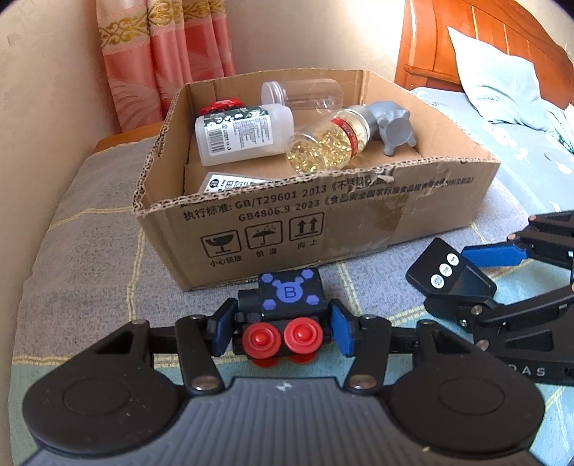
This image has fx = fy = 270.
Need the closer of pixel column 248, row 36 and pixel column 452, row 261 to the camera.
Pixel column 452, row 261
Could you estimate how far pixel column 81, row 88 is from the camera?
0.288m
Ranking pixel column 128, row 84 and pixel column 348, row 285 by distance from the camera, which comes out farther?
Pixel column 128, row 84
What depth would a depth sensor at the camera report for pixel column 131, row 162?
0.278m
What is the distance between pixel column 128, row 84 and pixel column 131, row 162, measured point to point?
0.227m
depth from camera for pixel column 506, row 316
0.095m
